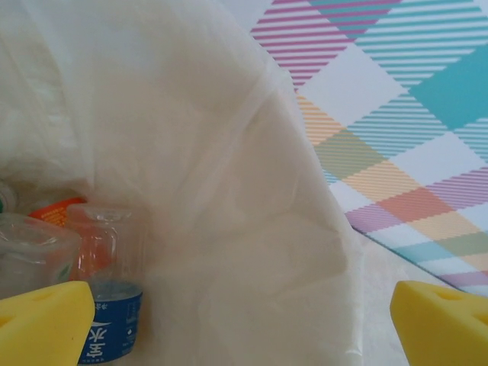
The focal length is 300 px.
**Question:** From the wrist cam's point of view, where is the bin near (229,175) relative to the gripper's aim, horizontally and vertically, in mm?
**Answer:** 7 mm to the left, 1 mm up

**Question:** Please estimate how far the bin near (229,175) lies ahead of the gripper tips along its pointing axis. (in mm)
**Answer:** 90 mm

